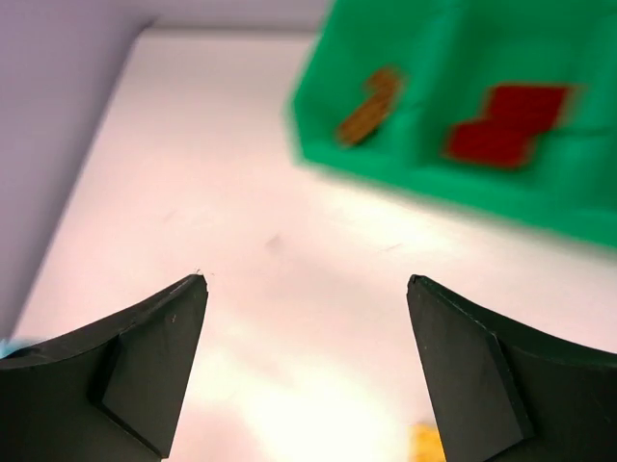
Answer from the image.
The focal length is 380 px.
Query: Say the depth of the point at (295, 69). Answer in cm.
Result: about 48.4 cm
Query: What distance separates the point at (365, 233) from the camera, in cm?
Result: about 38.2 cm
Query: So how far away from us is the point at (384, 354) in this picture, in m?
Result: about 0.345 m
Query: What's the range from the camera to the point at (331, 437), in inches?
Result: about 13.8 in
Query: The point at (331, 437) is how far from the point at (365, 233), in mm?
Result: about 196 mm
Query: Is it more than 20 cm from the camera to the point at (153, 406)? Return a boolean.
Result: false
